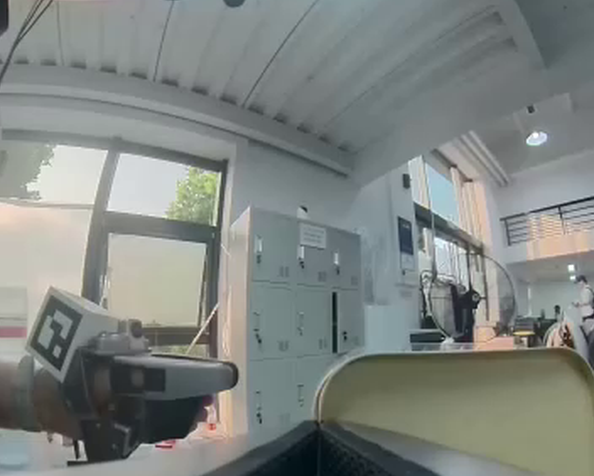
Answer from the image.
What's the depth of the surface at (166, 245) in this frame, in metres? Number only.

2.02

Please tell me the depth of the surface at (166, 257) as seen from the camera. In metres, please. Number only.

1.99

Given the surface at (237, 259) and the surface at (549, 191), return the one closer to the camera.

surface at (237, 259)

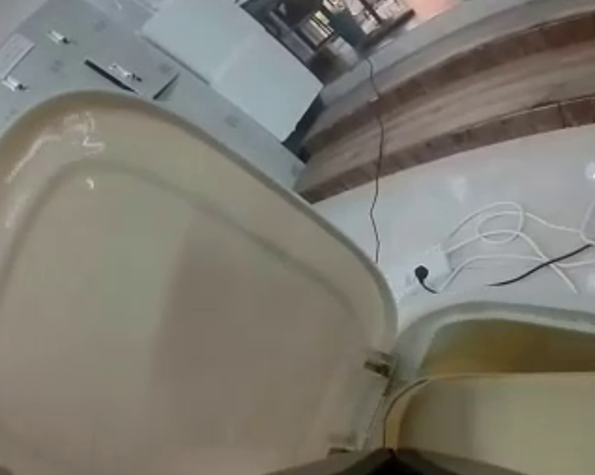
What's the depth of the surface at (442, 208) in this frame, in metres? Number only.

0.78

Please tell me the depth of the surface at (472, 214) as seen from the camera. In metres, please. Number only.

0.67

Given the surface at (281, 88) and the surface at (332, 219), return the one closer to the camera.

surface at (332, 219)

